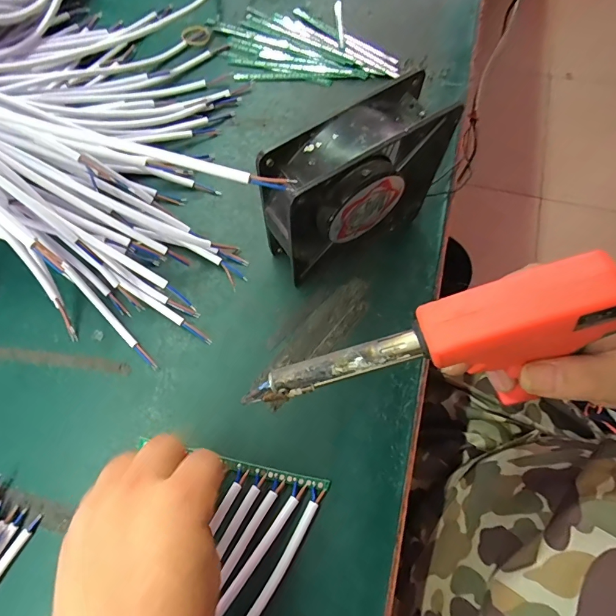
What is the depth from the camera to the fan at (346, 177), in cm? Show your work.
Edge pixels: (264, 223), (463, 112)
True size parallel to the image plane ≈ 16.2 cm
Apparent size = √((463 − 264)² + (223 − 112)²) = 228 px
Focal length ≈ 410 px
Depth = focal length × true size ÷ apparent size = 410 × 16.2 ÷ 228 = 29.1 cm
